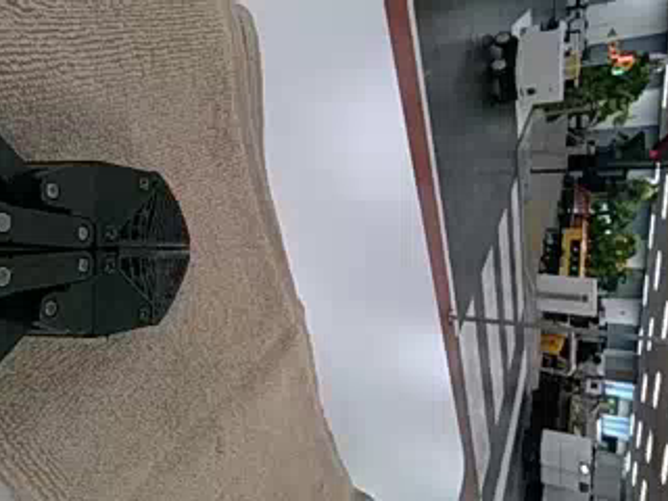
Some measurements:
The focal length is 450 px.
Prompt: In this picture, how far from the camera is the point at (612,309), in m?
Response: Approx. 10.43 meters.

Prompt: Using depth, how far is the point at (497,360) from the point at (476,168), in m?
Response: Approx. 2.33 meters.

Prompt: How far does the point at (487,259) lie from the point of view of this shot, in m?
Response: Approx. 4.75 meters.

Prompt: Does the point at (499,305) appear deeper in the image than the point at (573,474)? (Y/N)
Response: N.

